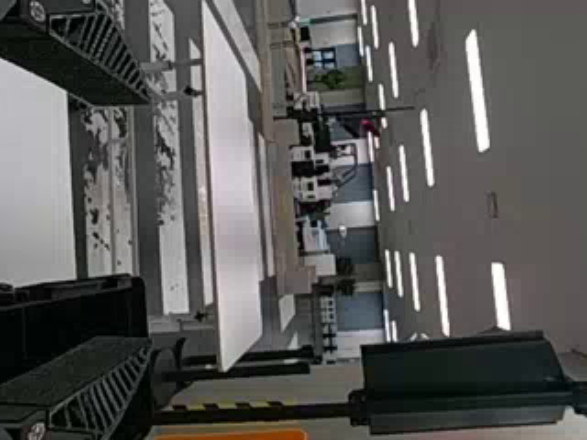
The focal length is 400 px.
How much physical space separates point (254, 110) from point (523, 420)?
16.770ft

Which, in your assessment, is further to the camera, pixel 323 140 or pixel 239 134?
pixel 323 140

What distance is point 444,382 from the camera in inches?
58.07

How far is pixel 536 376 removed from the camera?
144.3 centimetres

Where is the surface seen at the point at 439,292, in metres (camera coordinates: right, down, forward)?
(2.311, 1.150, 6.280)

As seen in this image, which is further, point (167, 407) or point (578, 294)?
point (578, 294)

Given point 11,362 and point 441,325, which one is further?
point 441,325

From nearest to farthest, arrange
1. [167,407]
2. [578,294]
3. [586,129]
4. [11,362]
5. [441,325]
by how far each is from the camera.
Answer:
[11,362] → [167,407] → [586,129] → [578,294] → [441,325]

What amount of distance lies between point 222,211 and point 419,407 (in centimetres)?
95.9

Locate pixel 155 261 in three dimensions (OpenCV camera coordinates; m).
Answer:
(-0.822, 0.245, 2.378)

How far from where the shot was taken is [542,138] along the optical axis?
9.805 ft

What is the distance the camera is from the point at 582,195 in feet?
8.39

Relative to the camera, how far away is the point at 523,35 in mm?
3132

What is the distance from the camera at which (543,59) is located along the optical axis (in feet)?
9.46

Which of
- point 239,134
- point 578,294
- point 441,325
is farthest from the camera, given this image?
point 441,325

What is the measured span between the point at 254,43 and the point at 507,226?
450.2 centimetres

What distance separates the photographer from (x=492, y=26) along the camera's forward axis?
366.5cm

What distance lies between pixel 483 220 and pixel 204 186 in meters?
3.00

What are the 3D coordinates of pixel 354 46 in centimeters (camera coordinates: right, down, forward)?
(143.5, -406.1, 925.5)

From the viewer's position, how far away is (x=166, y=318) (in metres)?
1.62

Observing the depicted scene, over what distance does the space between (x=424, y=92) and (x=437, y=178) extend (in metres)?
1.40

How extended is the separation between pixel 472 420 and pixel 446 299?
4812 mm

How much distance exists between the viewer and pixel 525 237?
3.38 meters
